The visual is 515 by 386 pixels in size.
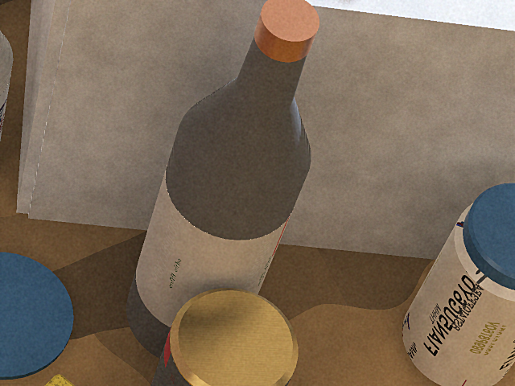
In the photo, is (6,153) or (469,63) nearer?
(469,63)

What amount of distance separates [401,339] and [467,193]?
10.6cm

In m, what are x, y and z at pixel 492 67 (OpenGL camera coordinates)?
(0.135, 0.072, -1.048)

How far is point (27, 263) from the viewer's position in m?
1.151

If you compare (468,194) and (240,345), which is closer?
(240,345)

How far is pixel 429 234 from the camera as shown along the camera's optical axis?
3.925 ft

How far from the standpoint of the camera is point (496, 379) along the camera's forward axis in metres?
1.162

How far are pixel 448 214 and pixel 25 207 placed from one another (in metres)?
0.272

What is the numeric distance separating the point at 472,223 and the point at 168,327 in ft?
0.638

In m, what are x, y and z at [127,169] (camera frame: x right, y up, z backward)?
(-0.080, 0.015, -1.129)

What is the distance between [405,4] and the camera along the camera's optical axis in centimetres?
101.4

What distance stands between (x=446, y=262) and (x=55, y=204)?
0.253 metres

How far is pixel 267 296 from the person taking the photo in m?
1.179

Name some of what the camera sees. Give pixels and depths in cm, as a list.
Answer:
- bottle [228,179]: 98.0 cm

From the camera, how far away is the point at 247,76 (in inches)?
37.13

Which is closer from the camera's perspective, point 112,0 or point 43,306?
point 112,0

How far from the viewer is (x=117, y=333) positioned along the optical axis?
1141 mm

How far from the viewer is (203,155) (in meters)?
0.982
